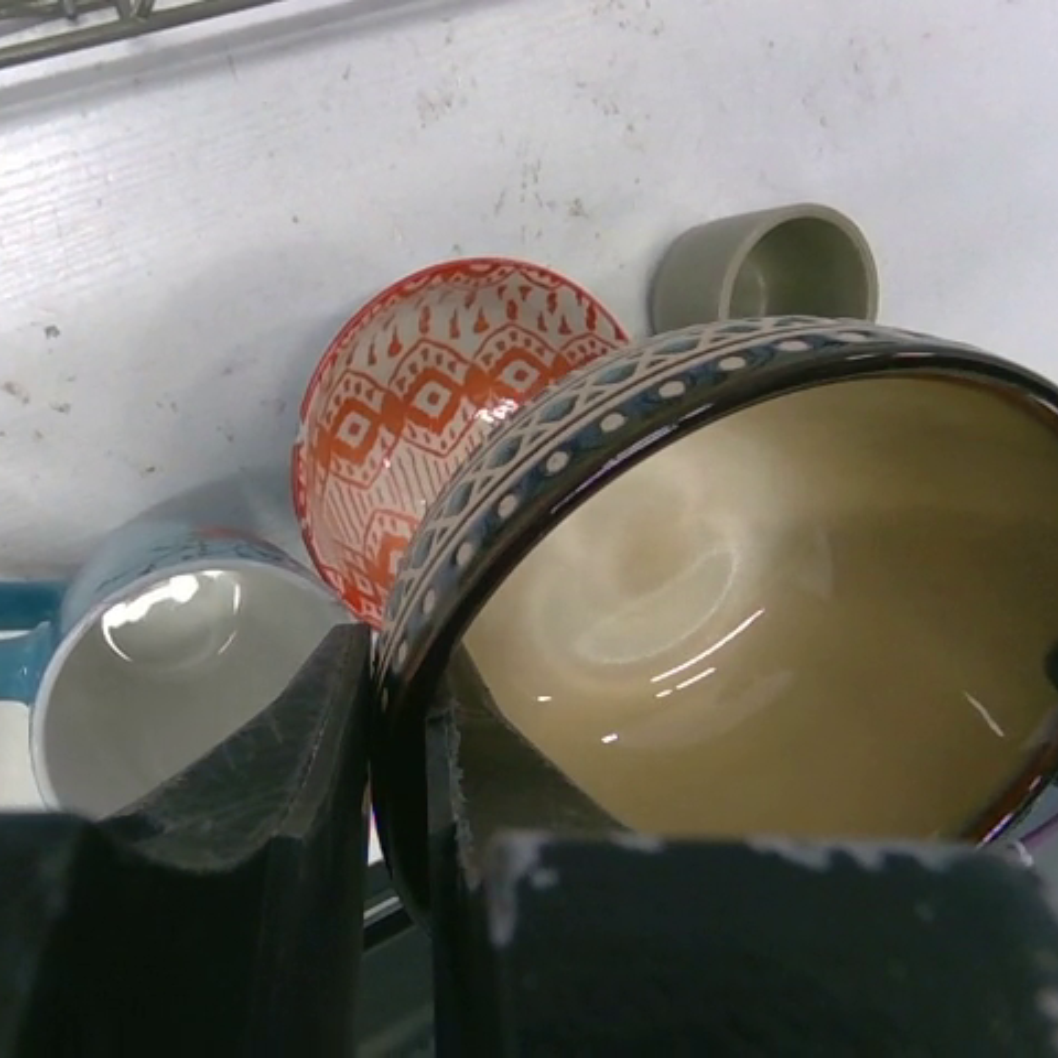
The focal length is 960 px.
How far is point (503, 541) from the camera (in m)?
0.105
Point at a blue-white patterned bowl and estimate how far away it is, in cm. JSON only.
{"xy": [679, 380], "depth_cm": 10.8}
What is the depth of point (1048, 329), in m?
0.439
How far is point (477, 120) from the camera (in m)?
0.314
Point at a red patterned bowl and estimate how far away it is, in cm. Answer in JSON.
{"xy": [486, 325], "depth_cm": 31.0}
